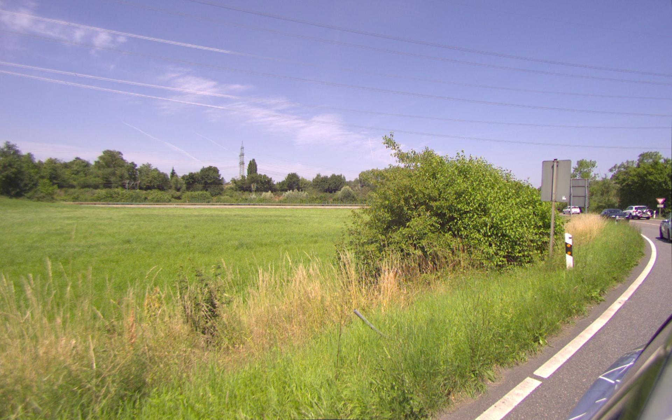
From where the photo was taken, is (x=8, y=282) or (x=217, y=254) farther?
(x=217, y=254)

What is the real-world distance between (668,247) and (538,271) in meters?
11.2

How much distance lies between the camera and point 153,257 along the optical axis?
55.0ft

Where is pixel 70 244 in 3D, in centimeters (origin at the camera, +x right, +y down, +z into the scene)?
(-1423, 201, 1892)

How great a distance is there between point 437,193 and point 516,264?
12.7 feet

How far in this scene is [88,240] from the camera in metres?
21.0

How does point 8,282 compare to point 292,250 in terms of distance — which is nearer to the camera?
point 8,282

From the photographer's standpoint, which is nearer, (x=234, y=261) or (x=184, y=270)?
(x=184, y=270)

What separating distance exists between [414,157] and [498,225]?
3265mm

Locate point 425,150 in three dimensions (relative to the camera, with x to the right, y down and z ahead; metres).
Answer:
(3.32, -1.88, 12.28)

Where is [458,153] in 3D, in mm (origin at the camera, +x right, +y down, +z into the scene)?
(3920, -1560, 10740)

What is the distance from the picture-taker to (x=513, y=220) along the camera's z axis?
10187 millimetres

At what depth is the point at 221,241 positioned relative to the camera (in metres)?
21.6

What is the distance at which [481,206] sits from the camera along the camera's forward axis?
9478 mm

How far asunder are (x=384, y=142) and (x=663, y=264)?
8.37m

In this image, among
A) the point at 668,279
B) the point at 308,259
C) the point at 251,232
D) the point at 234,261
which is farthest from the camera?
the point at 251,232

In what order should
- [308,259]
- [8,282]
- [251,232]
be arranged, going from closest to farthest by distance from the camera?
[8,282], [308,259], [251,232]

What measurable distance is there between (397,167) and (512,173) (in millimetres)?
4683

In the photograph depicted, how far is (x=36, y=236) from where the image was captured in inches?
895

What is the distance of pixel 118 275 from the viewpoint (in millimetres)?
12698

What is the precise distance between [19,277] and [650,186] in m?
65.8

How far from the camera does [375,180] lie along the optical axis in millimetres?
9965

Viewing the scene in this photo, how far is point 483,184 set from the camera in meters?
10.2
